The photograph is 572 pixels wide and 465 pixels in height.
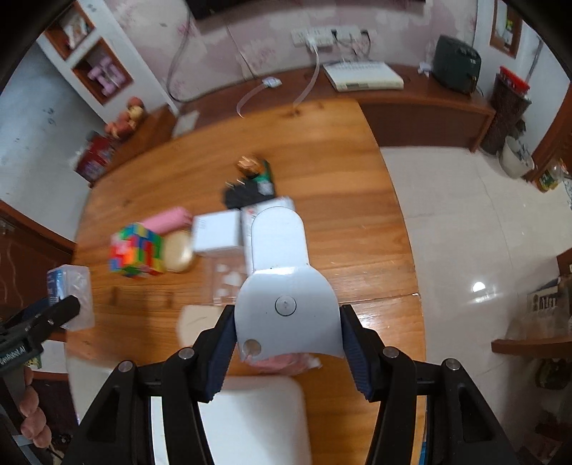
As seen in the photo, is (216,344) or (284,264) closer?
(216,344)

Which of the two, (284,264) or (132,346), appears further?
(132,346)

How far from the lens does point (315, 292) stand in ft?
0.344

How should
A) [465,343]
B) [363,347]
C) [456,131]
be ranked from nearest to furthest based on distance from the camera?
[363,347]
[465,343]
[456,131]

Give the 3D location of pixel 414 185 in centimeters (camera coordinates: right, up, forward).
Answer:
(60.4, 32.7, 90.7)

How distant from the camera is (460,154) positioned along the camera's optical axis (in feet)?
2.960

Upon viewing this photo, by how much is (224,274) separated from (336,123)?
0.264 metres

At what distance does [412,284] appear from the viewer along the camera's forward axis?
195 mm

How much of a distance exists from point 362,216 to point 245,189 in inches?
5.14

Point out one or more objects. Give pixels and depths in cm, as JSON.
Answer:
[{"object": "colourful puzzle cube", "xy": [137, 248], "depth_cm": 21.7}, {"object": "white phone stand", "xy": [282, 286], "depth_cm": 10.5}]

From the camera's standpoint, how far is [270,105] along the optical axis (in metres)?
0.754

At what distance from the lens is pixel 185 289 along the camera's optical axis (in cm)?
24.2

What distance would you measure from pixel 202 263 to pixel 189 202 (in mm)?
99

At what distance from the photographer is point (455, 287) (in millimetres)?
724

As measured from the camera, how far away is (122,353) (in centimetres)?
23.1

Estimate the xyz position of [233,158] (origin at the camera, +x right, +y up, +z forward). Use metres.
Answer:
(-0.082, 0.139, 0.297)

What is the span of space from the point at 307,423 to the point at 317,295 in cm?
16.1

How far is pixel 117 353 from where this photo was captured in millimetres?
232
